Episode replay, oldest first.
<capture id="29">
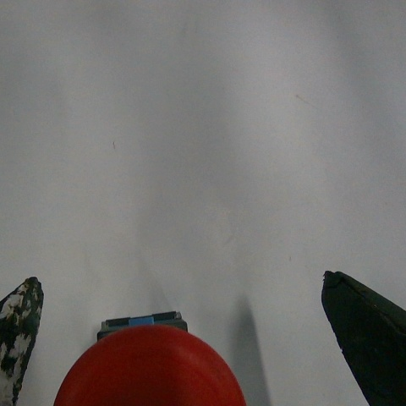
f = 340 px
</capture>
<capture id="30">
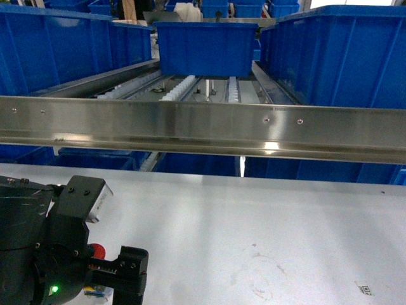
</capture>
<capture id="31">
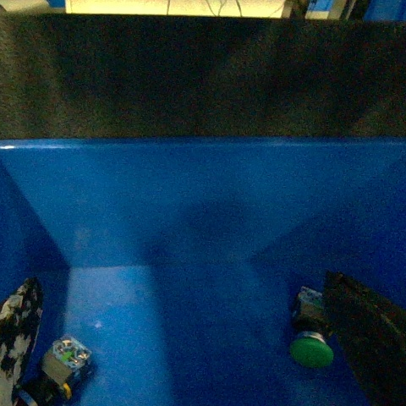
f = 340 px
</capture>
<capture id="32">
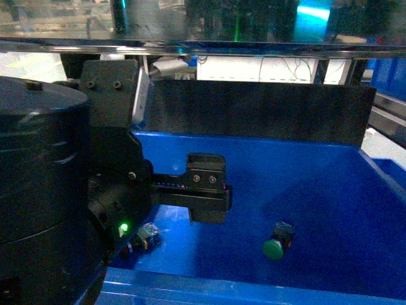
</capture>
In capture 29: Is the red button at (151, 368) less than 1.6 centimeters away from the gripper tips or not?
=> Nope.
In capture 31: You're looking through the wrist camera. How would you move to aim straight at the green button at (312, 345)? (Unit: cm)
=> right by 13.5, down by 19.9
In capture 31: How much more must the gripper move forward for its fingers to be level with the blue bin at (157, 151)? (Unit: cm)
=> 24.0
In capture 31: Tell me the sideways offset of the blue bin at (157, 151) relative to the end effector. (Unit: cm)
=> left by 0.7
